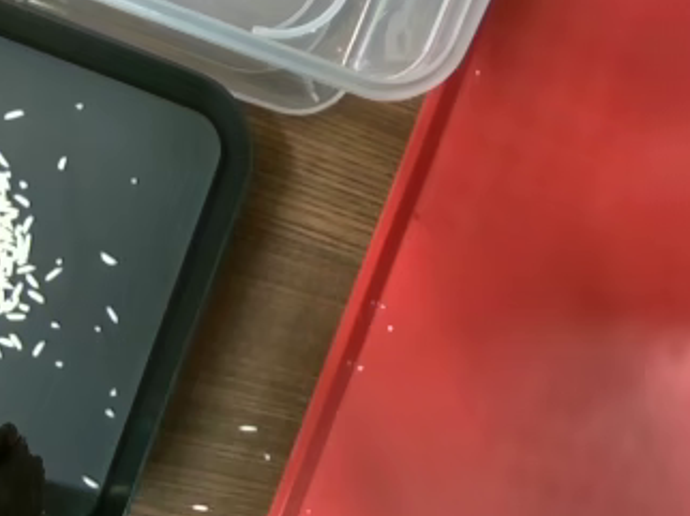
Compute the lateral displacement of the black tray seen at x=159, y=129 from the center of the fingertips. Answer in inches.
left by 3
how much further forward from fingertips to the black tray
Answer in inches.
7
